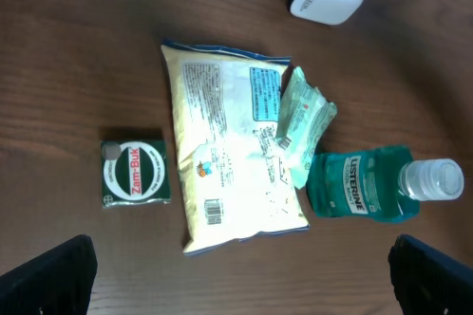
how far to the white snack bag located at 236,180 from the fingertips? 0.21 m
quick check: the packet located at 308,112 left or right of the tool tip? right
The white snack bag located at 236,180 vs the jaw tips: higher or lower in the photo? higher
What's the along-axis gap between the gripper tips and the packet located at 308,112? 0.27 m
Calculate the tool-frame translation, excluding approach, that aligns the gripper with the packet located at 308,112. 0.08 m right; 0.05 m down
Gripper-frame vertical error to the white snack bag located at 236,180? 0.09 m down
